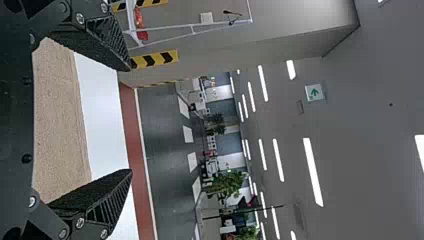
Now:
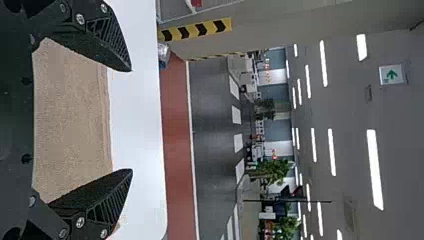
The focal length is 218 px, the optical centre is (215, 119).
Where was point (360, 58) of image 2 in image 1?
[291, 77]
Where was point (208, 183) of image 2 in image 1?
[166, 208]
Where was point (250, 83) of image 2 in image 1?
[199, 101]
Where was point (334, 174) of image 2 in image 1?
[282, 180]
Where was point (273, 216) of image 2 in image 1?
[233, 229]
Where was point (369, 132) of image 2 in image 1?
[305, 140]
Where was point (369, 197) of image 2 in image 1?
[312, 197]
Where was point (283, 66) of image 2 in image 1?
[228, 82]
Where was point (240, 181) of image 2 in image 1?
[198, 200]
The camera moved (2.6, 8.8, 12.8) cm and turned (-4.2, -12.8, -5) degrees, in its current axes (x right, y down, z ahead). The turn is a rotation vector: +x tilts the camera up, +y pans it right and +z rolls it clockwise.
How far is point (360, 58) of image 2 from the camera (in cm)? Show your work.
Same point in image 1: (291, 77)
Lens distortion: small
Corrected for the turn = (291, 77) rotated by (4.2, 12.8, 5) degrees = (358, 64)
Parallax in y = 64 - 58 = 6 px, too small to triangulate
Depth by eye ≈ 363.2 cm
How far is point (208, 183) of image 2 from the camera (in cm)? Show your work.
Same point in image 1: (166, 208)
Lens distortion: small
Corrected for the turn = (166, 208) rotated by (4.2, 12.8, 5) degrees = (210, 185)
Parallax in x = 210 - 208 = 2 px, too small to triangulate
Depth by eye ≈ 382.2 cm
